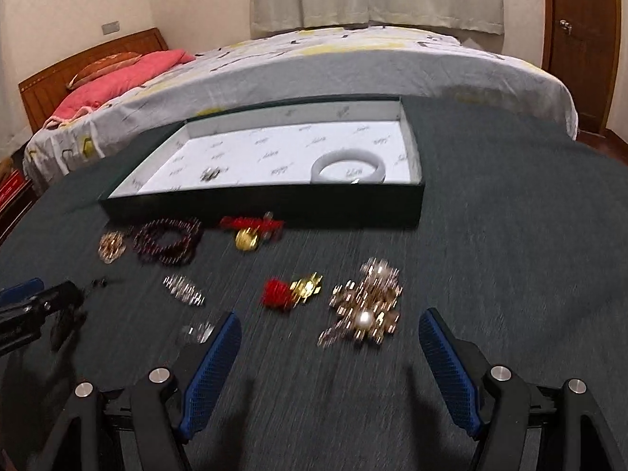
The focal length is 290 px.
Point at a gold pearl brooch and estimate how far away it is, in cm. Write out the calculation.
Pixel: (367, 308)
Endpoints: (331, 296), (399, 316)
Size in the image = √((399 - 331)² + (316 - 296)²) = 71 px
Actual size ≈ 4.0 cm
Distance from the camera = focal length · actual size / size in the image = 290 · 4.0 / 71 = 16.3 cm
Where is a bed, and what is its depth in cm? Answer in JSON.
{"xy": [327, 61], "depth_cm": 50.6}
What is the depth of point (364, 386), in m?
0.13
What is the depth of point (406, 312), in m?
0.16
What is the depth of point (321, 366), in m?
0.14
